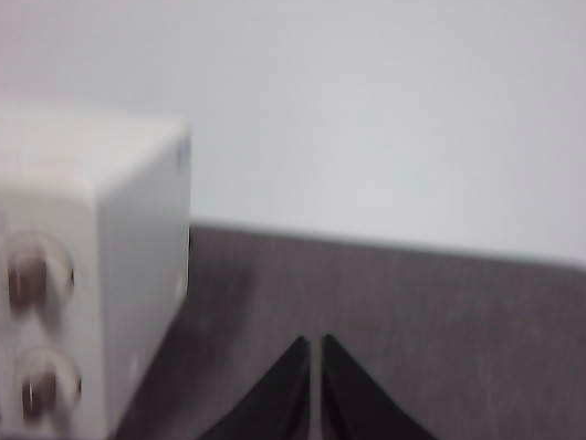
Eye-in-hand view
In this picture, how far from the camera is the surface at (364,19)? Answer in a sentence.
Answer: Seen from the camera, the surface at (364,19) lies at a depth of 64.7 cm.
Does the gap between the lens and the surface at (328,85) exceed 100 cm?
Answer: No.
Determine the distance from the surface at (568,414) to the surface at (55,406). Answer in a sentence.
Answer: The actual distance between the surface at (568,414) and the surface at (55,406) is close to 41.5 cm.
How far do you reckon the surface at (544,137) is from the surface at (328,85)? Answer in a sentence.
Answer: The estimated distance from the surface at (328,85) to the surface at (544,137) is 30.7 cm.
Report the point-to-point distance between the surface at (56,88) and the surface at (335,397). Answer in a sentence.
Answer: The straight-line distance between the surface at (56,88) and the surface at (335,397) is 72.3 cm.
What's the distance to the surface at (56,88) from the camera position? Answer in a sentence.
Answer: From the look of it, the surface at (56,88) is 69.7 cm from the camera.
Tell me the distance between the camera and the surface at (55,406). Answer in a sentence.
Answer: Relative to the camera, the surface at (55,406) sits at a depth of 29.4 cm.
